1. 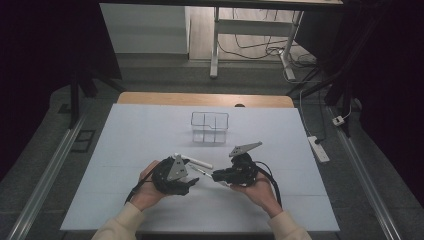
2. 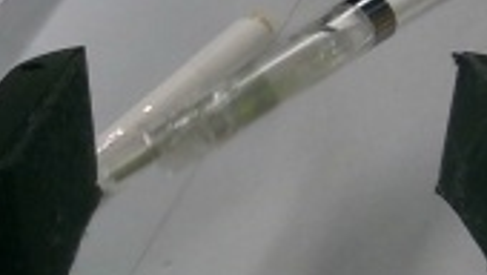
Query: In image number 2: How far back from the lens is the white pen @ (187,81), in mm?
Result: 195 mm
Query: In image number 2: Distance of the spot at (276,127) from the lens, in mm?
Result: 193 mm
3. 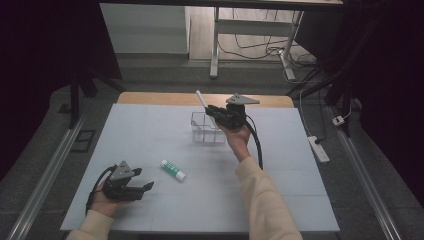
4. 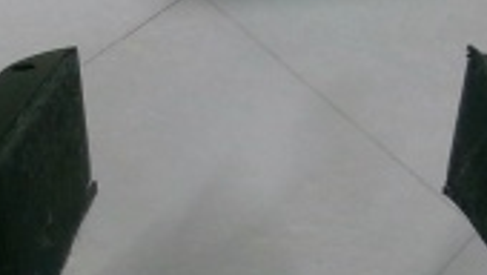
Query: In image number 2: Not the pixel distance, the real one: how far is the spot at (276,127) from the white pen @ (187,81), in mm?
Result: 31 mm
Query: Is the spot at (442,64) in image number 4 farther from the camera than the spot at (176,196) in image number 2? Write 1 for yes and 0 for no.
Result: 0
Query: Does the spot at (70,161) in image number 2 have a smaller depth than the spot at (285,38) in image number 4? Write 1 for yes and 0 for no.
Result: 1
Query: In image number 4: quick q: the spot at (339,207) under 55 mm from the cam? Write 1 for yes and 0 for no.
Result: 0
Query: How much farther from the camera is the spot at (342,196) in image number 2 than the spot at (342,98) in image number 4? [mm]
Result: 27 mm
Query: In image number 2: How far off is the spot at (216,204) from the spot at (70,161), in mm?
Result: 90 mm
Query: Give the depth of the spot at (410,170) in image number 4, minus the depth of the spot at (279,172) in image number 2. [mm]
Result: -43 mm
